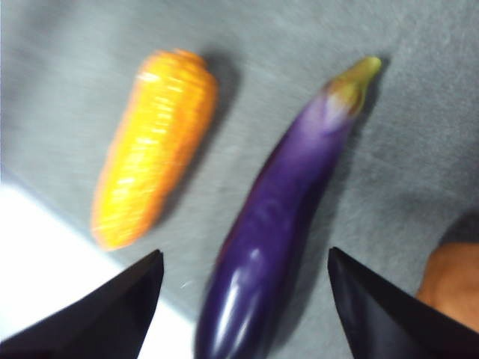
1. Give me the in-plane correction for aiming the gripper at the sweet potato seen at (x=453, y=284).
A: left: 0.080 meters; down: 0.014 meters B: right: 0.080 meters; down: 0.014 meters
B
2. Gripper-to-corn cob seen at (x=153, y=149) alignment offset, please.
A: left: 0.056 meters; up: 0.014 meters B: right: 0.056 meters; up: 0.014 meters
A
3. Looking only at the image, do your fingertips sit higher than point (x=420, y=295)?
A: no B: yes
B
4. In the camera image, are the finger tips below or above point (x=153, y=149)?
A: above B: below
B
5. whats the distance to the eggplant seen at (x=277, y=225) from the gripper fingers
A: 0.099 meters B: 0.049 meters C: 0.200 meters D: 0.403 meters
B
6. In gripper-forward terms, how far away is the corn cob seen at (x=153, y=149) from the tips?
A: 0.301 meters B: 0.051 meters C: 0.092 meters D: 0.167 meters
C
